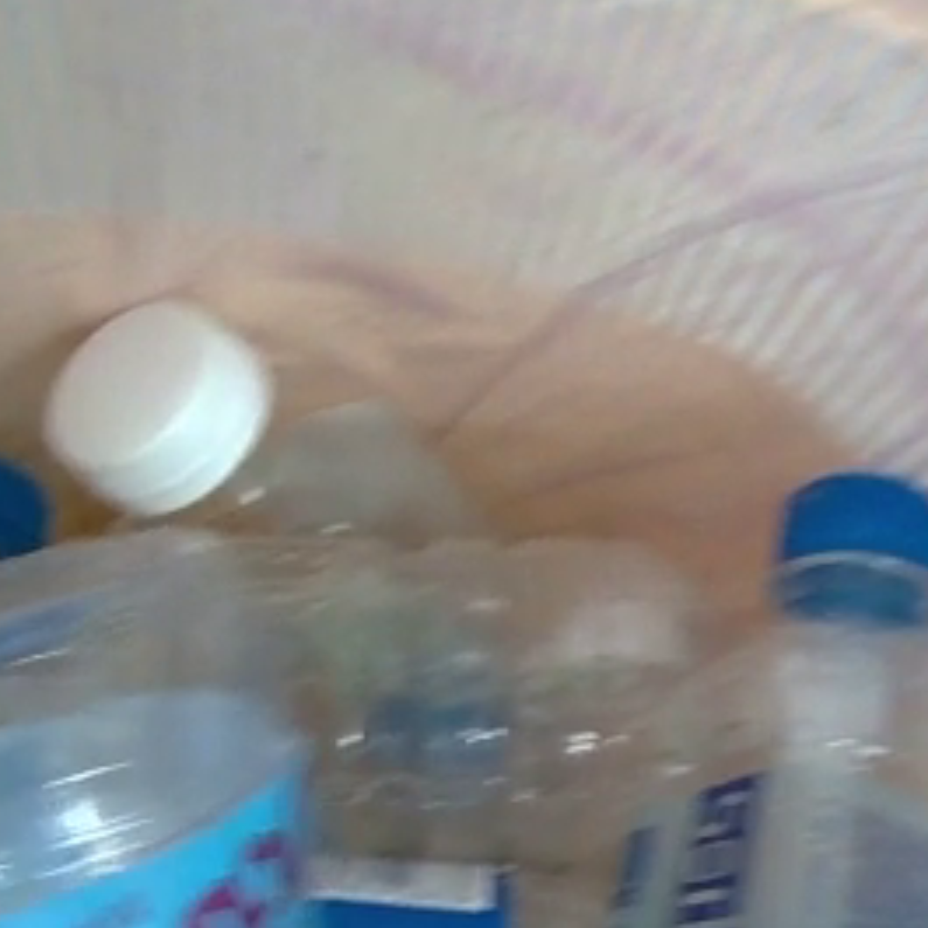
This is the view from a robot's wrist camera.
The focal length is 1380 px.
Input: If the camera photo were rotated 180 degrees, which side of the white cap at <162, 404> would the blue-capped bottle at <824, 905> appear on: left or right?
[A] left [B] right
Output: [A]
Input: With y growing downward, would a filter keeping objects whose y is smaller than the y of the white cap at <162, 404> keep the blue-capped bottle at <824, 905>?
[A] no [B] yes
Output: [A]
Input: Seen from the camera, in which direction would pushing the blue-capped bottle at <824, 905> sideways never bring it nearer to the white cap at <162, 404>: left or right?
[A] right [B] left
Output: [A]
